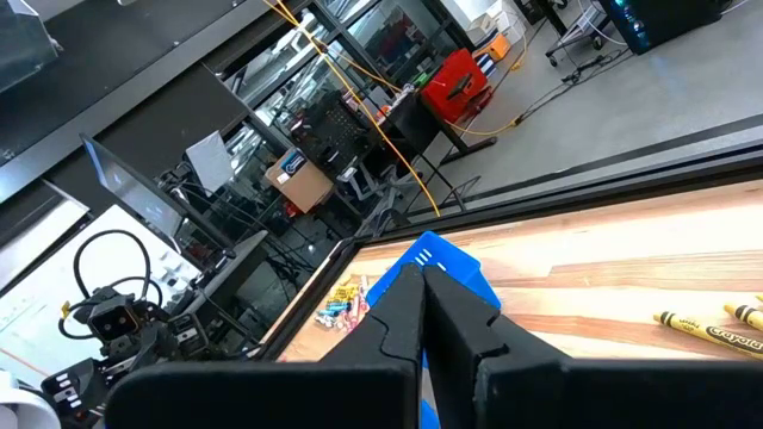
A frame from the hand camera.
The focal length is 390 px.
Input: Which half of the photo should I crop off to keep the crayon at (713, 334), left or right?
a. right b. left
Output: b
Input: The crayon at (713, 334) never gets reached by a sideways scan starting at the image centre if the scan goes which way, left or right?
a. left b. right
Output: a
